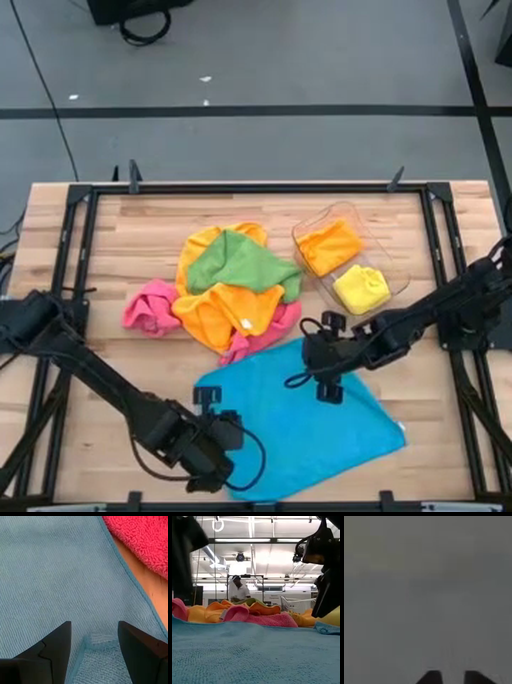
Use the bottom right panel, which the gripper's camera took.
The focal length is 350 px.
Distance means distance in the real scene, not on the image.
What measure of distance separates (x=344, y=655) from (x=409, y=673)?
0.03 m

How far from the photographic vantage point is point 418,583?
164mm

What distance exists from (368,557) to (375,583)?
0.042 ft

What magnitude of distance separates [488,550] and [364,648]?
7.3cm

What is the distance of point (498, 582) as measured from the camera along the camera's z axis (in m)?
0.16

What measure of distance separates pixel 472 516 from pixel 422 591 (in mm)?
43

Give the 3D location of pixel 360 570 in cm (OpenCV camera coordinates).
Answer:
(-3.2, -1.3, 16.6)

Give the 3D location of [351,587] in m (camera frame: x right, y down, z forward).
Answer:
(-0.036, -0.006, 0.164)

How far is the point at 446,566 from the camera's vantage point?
0.541 ft

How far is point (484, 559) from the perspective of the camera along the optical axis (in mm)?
165

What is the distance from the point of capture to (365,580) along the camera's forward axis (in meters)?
0.17

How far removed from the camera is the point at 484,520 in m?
0.17

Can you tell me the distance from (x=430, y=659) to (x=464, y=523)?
0.216ft

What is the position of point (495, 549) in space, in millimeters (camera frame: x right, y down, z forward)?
(31, -23, 166)

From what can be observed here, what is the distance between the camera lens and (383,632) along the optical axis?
160mm

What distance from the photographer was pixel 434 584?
163mm

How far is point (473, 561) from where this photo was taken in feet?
0.54
